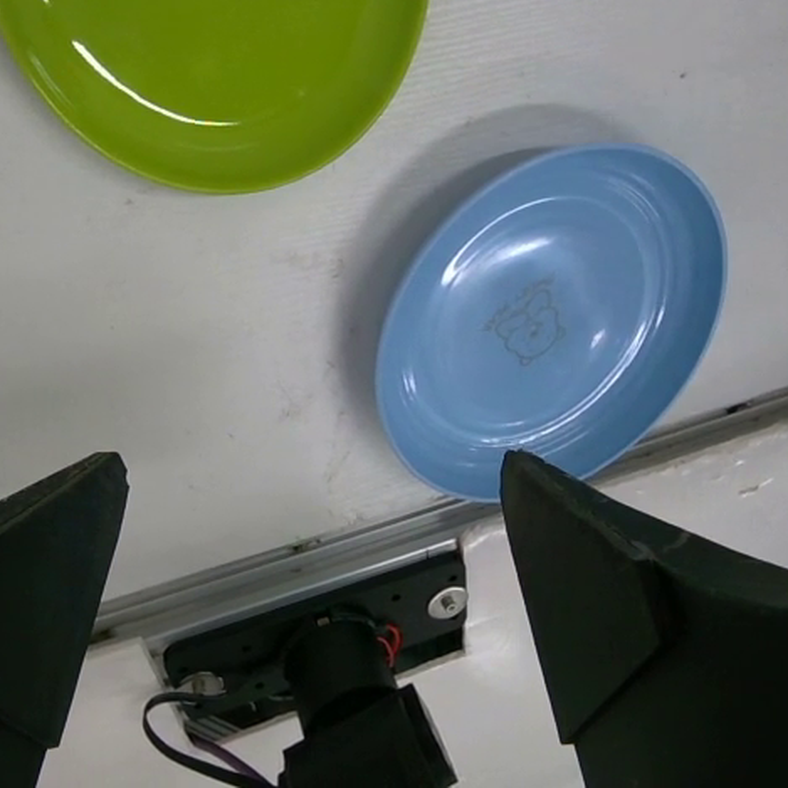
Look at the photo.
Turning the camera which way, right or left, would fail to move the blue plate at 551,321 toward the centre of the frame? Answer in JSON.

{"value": "left"}

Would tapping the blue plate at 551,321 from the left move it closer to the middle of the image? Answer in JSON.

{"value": "no"}

